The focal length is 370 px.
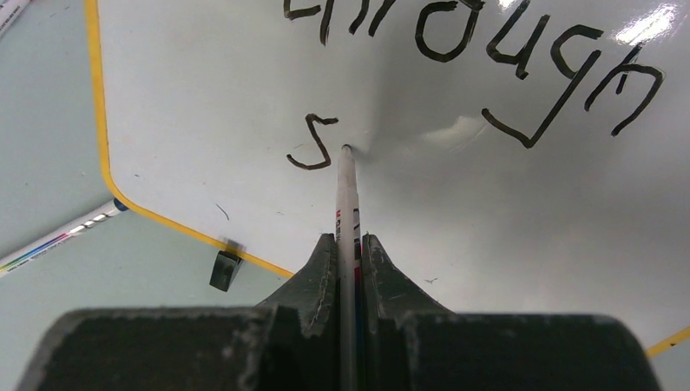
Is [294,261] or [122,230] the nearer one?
[294,261]

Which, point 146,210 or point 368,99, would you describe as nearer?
point 368,99

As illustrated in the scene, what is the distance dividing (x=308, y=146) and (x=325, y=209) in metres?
0.040

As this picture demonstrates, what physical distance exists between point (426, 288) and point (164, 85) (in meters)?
0.184

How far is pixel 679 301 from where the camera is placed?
0.189 m

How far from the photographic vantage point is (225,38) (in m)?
0.166

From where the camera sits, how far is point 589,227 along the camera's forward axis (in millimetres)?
177

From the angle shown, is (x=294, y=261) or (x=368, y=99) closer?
(x=368, y=99)

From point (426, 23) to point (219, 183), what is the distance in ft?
0.461

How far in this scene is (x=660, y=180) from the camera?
0.156m

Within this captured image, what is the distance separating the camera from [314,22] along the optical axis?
153 millimetres

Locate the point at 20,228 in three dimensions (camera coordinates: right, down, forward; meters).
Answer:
(-0.223, 0.023, 0.258)

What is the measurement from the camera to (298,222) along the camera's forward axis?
0.220m

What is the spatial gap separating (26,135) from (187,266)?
0.148 meters

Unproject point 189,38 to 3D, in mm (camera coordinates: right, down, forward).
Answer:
(-70, -70, 169)

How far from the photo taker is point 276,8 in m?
0.153

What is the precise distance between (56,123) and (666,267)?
387 mm

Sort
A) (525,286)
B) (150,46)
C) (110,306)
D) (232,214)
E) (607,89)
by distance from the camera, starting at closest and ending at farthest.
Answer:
(607,89) → (150,46) → (525,286) → (232,214) → (110,306)

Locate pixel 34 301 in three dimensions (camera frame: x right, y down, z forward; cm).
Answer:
(-20.9, 7.1, 25.3)

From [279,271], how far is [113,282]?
11.7 cm

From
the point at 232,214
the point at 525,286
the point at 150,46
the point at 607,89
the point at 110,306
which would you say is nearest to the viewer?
the point at 607,89

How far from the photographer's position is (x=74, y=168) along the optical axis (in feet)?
0.875

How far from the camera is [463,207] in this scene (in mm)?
187
